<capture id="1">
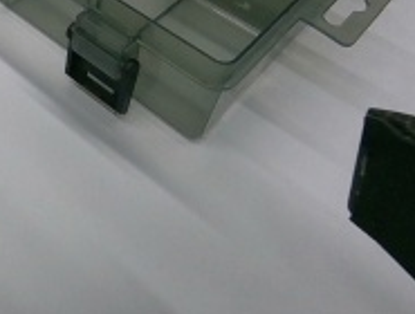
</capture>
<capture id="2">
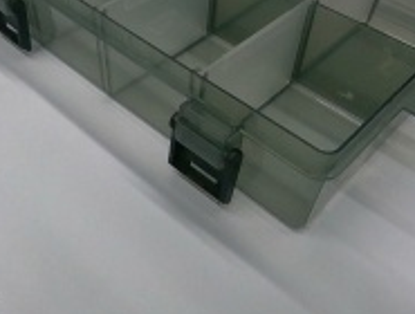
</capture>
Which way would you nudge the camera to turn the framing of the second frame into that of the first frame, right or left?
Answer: Right.
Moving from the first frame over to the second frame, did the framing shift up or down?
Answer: Up.
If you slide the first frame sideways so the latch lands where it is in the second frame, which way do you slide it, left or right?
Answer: Right.
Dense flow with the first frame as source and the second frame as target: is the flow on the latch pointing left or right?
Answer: Right.
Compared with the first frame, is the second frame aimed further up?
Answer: Yes.
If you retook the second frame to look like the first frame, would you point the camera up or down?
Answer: Down.
